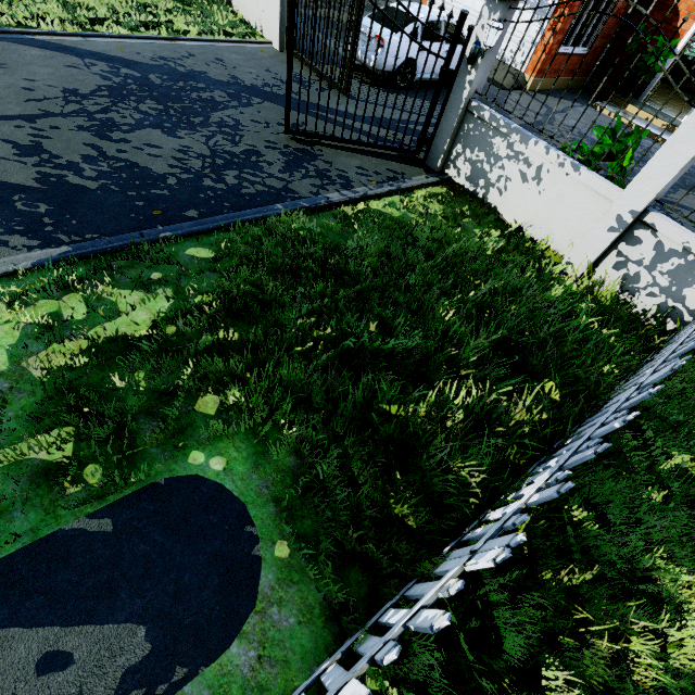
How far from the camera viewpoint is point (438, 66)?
9.45 metres

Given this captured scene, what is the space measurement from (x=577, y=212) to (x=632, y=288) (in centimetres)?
138

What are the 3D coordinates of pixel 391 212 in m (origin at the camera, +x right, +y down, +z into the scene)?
(0.72, -2.21, 5.68)

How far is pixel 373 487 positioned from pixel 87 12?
11.8 metres

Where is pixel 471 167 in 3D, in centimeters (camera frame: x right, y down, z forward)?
(227, -329, 636)

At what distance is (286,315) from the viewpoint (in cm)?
389

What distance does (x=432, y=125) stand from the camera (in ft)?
26.9

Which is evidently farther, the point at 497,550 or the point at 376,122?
the point at 376,122

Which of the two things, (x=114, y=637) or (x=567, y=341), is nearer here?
(x=114, y=637)

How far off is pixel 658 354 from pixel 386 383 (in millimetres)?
3282

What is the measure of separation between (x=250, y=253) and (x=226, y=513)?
2988 mm

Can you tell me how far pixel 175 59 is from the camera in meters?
7.66

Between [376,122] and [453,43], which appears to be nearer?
[453,43]

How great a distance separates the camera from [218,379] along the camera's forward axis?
3248 mm

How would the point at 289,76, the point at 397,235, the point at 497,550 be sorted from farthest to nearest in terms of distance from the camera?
the point at 289,76 > the point at 397,235 > the point at 497,550

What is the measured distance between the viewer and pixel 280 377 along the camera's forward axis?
3461mm

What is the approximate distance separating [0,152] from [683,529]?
866cm

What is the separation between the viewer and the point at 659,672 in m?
2.17

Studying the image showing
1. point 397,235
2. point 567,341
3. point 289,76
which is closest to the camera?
point 567,341

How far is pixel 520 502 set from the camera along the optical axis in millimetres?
2316

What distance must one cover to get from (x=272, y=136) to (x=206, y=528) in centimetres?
650

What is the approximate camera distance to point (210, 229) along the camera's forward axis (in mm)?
4543

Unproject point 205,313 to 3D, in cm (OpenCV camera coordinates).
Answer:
(-149, -36, 364)
